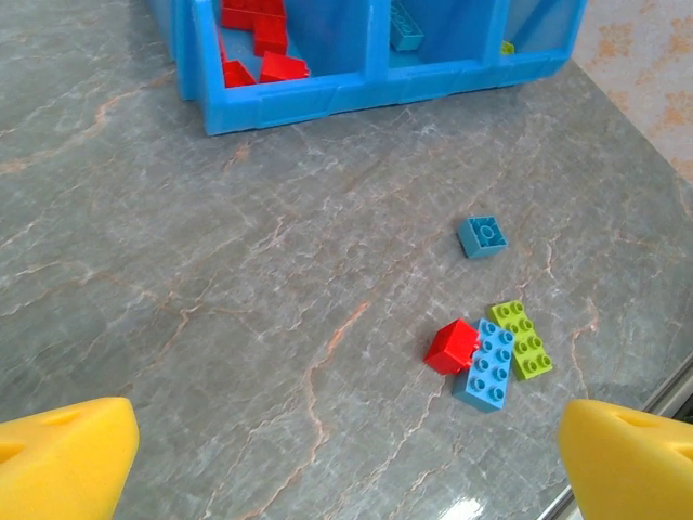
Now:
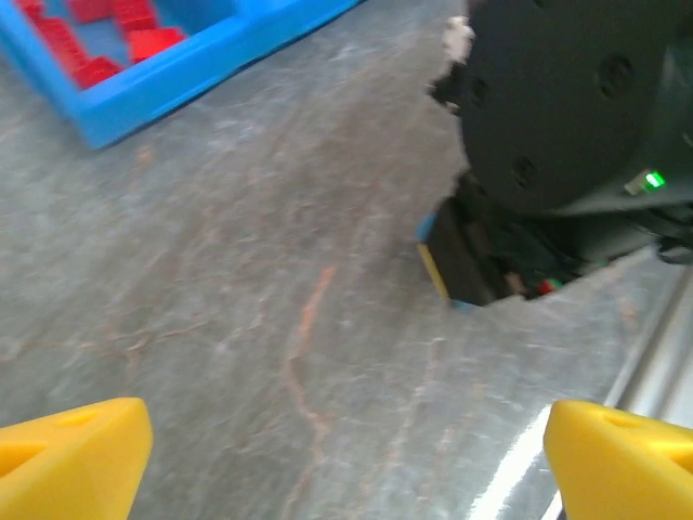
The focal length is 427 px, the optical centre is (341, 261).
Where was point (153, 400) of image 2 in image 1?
[190, 361]
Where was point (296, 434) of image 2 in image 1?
[299, 433]
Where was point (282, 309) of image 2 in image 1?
[317, 323]
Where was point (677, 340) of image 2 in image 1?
hidden
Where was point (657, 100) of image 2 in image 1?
moved
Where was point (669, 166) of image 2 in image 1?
moved
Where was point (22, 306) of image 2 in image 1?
[104, 241]
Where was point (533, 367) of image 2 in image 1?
[505, 446]
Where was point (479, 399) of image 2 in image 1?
[455, 456]
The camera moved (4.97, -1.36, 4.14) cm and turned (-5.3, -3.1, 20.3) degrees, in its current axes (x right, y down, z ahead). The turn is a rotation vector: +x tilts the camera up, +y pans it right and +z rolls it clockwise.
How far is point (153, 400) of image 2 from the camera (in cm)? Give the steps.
In image 1: (190, 361)
Lens distortion: small
With the camera's turn undone = (190, 361) rotated by (5.3, 3.1, -20.3) degrees = (253, 360)
Shift in x = 253 − 153 = 100 px
Pixels from centre = 253 − 341 = -88 px
Depth = (focal length × move right − pixels from centre × move ahead) / shift = (427 × 4.97 − (-88) × 4.14) / 100 = (2122.19 − (-364.32)) / 100 = 2486.51 / 100 = 24.9 cm
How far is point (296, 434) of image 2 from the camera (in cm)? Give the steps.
In image 1: (299, 433)
Lens distortion: small
With the camera's turn undone = (299, 433) rotated by (5.3, 3.1, -20.3) degrees = (376, 389)
Shift in x = 376 − 296 = 80 px
Pixels from centre = 376 − 341 = 35 px
Depth = (focal length × move right − pixels from centre × move ahead) / shift = (427 × 4.97 − 35 × 4.14) / 80 = (2122.19 − 144.9) / 80 = 1977.29 / 80 = 24.7 cm
